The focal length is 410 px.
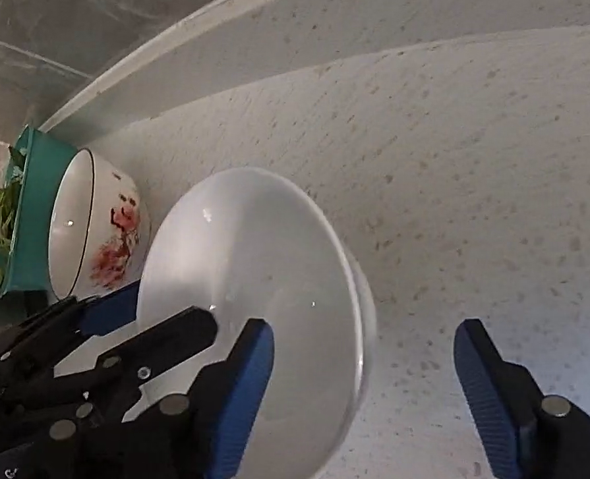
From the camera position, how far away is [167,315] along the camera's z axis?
17.9 cm

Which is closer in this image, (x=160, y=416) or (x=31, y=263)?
(x=160, y=416)

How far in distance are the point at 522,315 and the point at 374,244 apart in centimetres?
7.0

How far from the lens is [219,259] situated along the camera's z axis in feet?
0.570

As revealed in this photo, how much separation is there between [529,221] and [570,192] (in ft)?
0.063

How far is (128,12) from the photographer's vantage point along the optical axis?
19.6 centimetres

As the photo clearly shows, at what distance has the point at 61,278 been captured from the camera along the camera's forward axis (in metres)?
0.292

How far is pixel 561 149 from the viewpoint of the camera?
0.403 ft

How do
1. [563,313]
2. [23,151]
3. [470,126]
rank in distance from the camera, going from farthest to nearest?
[23,151] → [470,126] → [563,313]

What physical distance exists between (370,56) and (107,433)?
0.629 ft

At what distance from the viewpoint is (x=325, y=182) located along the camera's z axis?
0.195 m

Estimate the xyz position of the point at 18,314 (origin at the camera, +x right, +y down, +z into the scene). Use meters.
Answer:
(-0.369, 0.100, 0.435)

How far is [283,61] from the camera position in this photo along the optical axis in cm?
21.3

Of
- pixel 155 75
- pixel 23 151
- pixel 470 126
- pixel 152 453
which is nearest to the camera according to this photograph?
pixel 152 453

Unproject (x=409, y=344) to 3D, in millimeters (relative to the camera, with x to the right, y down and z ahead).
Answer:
(45, 43, 155)

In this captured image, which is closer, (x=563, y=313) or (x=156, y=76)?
(x=563, y=313)

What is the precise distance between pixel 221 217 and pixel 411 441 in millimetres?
121

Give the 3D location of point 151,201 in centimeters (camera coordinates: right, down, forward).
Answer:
(-11.6, -2.9, 30.8)

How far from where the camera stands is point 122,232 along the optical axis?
0.268 m

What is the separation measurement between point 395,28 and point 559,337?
0.147 meters

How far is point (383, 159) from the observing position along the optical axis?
0.573 ft

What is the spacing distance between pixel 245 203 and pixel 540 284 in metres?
0.113

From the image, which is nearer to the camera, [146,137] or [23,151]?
[146,137]
